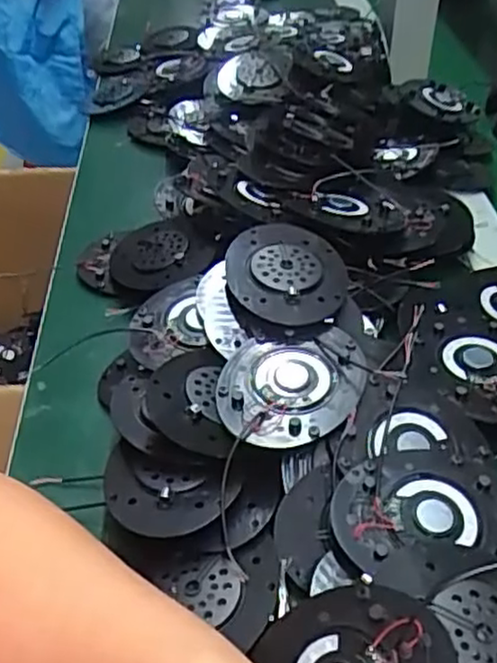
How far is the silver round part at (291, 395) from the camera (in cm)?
35.4
